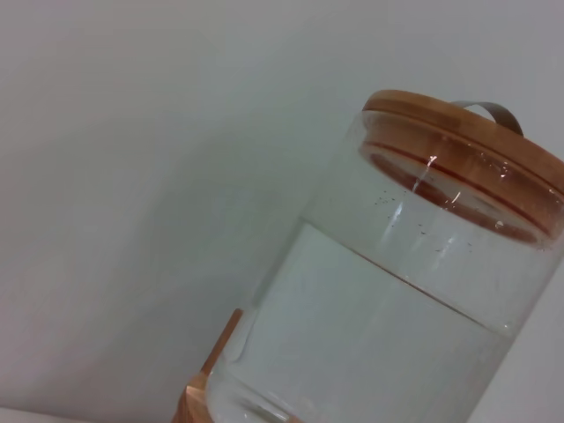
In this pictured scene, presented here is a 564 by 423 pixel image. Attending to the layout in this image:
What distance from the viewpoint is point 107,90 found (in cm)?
36.0

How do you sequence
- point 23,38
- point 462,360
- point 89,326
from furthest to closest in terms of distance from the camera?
point 89,326, point 23,38, point 462,360

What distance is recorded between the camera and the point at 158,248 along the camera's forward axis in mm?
406

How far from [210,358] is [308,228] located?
0.436 feet

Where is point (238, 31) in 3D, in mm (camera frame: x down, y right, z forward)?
(-131, -27, 385)

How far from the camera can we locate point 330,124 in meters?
0.43

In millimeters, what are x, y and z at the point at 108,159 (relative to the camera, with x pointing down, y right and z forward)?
(-37, -116, 372)

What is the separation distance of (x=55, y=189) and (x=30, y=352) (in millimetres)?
122

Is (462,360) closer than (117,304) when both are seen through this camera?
Yes

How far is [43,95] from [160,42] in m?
0.08

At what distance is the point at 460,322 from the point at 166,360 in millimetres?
252

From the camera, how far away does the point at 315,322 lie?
0.949 feet

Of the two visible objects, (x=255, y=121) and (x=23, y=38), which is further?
(x=255, y=121)

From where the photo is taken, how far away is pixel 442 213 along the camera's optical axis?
10.76 inches

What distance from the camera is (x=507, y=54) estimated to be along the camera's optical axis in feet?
1.58

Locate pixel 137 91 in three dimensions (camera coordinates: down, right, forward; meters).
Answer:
(-0.084, -0.094, 0.368)

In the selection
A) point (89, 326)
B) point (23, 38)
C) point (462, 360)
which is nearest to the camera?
point (462, 360)

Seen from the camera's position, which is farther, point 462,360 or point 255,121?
point 255,121

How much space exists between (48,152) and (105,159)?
1.42 inches

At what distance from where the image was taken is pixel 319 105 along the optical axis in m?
0.42

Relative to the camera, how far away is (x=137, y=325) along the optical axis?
41.8cm

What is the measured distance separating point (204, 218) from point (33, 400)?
0.594 feet

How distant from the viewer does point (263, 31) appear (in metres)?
0.39
